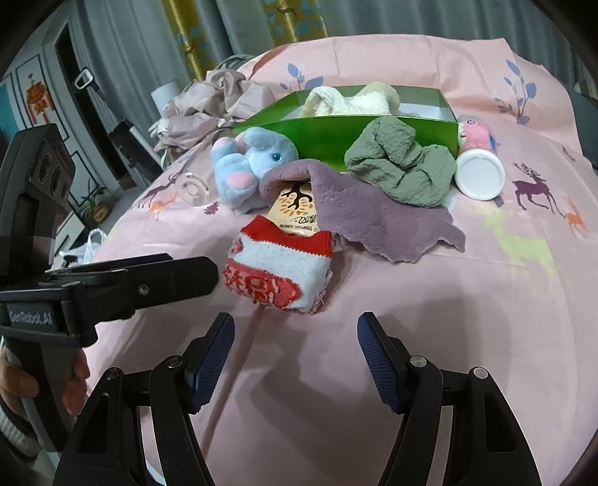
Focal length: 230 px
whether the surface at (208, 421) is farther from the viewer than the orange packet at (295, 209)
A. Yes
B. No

B

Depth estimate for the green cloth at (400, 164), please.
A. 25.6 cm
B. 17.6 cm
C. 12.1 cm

B

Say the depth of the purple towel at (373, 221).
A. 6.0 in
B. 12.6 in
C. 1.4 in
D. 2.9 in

A

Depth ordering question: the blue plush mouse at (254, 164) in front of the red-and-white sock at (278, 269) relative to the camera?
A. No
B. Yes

A

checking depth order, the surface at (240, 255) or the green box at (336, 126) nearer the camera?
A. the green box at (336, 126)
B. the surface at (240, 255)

B

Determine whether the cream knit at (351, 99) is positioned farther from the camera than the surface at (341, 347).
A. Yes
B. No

A

